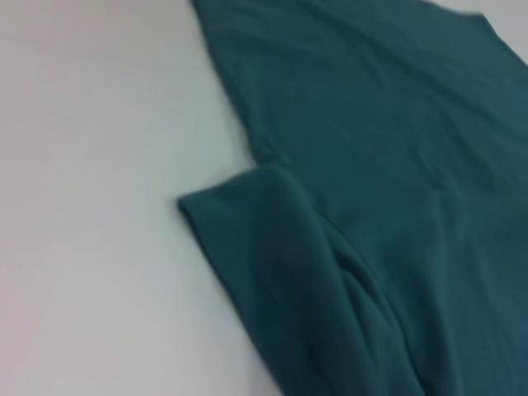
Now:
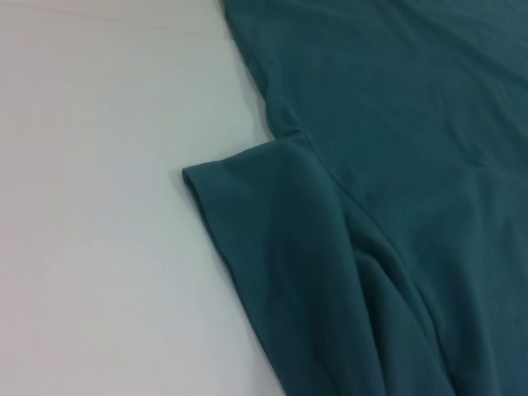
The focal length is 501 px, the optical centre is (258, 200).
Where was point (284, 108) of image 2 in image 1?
[265, 137]
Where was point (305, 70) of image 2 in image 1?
[283, 101]
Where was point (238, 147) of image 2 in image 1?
[224, 173]
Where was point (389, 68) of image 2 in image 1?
[359, 99]
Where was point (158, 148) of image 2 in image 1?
[152, 174]
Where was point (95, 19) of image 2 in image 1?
[88, 54]
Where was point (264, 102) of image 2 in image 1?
[246, 131]
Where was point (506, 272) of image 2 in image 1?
[467, 285]
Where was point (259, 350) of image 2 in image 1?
[249, 358]
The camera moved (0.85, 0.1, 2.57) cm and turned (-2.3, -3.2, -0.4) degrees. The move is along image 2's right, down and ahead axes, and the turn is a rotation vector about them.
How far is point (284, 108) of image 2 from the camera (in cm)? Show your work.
In image 1: (265, 137)
Lens distortion: small
Corrected for the turn = (265, 137) rotated by (2.3, 3.2, 0.4) degrees = (294, 116)
Shift in x = 294 - 284 = 10 px
Pixels from centre = 294 - 258 = 36 px
Depth = (focal length * move right - pixels from centre * move ahead) / shift = (501 * 0.85 - 36 * 2.57) / 10 = (425.85 - 92.52) / 10 = 333.33 / 10 = 33.3 cm
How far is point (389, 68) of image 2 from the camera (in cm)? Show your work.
In image 1: (359, 99)
Lens distortion: small
Corrected for the turn = (359, 99) rotated by (2.3, 3.2, 0.4) degrees = (390, 77)
Shift in y = 77 - 68 = 9 px, too small to triangulate
Depth ≈ 42.2 cm
